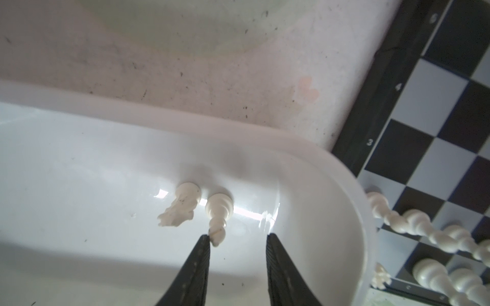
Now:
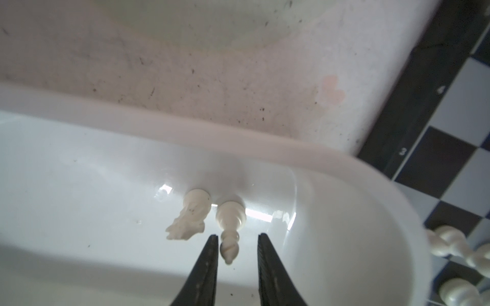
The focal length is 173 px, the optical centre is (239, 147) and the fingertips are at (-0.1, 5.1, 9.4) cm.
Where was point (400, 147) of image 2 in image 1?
[367, 138]
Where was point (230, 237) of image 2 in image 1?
[217, 223]
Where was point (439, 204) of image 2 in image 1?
[405, 189]
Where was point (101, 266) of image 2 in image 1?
[97, 260]
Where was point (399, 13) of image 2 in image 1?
[362, 21]
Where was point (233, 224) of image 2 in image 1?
[220, 213]
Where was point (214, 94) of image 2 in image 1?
[201, 94]
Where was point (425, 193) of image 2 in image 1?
[392, 179]
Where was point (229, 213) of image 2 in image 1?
[217, 203]
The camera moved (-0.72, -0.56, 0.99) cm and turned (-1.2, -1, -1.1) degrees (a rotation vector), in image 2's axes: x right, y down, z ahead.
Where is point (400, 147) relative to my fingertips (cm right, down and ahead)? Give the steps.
Match in image 1: (367, 138)
Lens distortion: small
Without the rotation = (367, 138) rotated by (1.2, 1, 1.1) degrees = (372, 137)
Disparity in x = 372 - 400 = -28 px
Pixels from centre = 372 - 239 = 133 px
Depth = (focal length * move right - pixels from centre * move ahead) / disparity = (173 * (-0.72) - 133 * 0.99) / (-28) = (-124.56 - 131.67) / (-28) = -256.23 / (-28) = 9.2 cm
Right of the camera = (x - centre x) * depth / focal length = (400 - 239) * 9.2 / 173 = 8.6 cm
Down from the camera = (y - centre y) * depth / focal length = (147 - 147) * 9.2 / 173 = 0.0 cm
From the fingertips = (right, down, depth) - fingertips = (8.6, 0.0, 9.2) - (-0.1, 5.1, 9.4) = (8.7, -5.1, -0.2) cm
If I closed now, would that point be between the fingertips? no
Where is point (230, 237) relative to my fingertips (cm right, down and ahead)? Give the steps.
Match in image 1: (217, 223)
Lens distortion: small
Without the rotation = (217, 223) rotated by (1.2, 1, 1.1) degrees = (219, 218)
Disparity in y = 218 - 237 = -19 px
Pixels from centre = 218 - 147 = 71 px
Depth = (focal length * move down - pixels from centre * move ahead) / disparity = (173 * (-0.56) - 71 * 0.99) / (-19) = (-96.88 - 70.29) / (-19) = -167.17 / (-19) = 8.8 cm
Right of the camera ~ -0.4 cm
Down from the camera ~ 4.3 cm
From the fingertips = (right, down, depth) - fingertips = (-0.4, 4.3, 8.8) - (-0.1, 5.1, 9.4) = (-0.3, -0.8, -0.6) cm
If I closed now, would that point be between the fingertips? yes
